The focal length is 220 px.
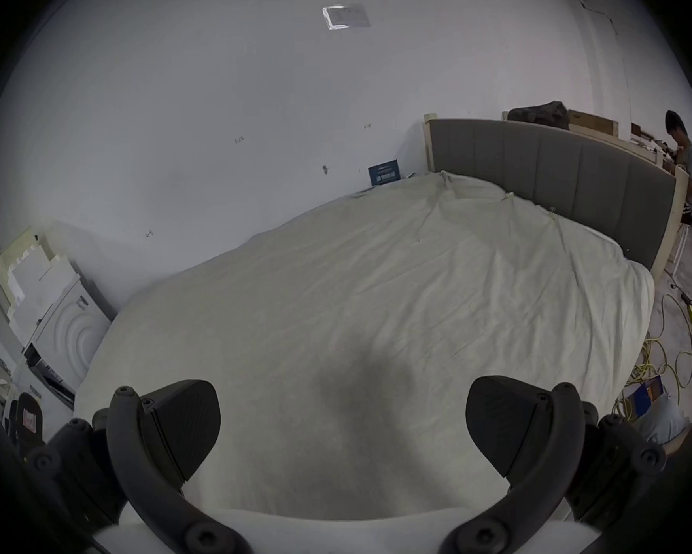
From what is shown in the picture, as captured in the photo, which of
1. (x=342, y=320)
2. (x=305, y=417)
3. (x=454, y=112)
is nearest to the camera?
(x=305, y=417)

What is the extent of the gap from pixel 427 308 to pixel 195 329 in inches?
25.54

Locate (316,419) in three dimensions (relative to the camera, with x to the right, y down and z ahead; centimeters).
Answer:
(-4.9, 24.1, 33.1)

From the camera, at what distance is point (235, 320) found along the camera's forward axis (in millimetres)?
565

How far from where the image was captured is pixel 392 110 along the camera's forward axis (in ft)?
3.10

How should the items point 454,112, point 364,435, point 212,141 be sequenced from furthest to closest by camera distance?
point 454,112
point 212,141
point 364,435

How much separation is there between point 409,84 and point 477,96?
1.861 feet

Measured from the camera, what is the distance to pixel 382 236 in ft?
2.28

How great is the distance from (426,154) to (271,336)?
1.24 meters

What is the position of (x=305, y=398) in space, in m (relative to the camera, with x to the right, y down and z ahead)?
(-0.073, 0.219, 0.365)

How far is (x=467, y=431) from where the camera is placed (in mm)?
257

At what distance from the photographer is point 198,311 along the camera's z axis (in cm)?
64.8

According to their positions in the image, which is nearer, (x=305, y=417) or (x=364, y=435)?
(x=364, y=435)

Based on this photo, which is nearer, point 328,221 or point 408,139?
point 328,221

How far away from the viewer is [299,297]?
1.889ft

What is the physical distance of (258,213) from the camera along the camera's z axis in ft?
3.36

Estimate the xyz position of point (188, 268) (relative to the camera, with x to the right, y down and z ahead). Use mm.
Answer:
(-854, -37, 1028)

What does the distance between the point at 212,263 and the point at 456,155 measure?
4.129 feet

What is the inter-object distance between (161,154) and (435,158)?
4.476 ft

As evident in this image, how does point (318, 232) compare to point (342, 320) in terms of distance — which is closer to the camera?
point (342, 320)

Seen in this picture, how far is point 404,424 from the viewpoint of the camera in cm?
29.7

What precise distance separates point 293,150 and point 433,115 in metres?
0.75

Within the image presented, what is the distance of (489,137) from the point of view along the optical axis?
640mm
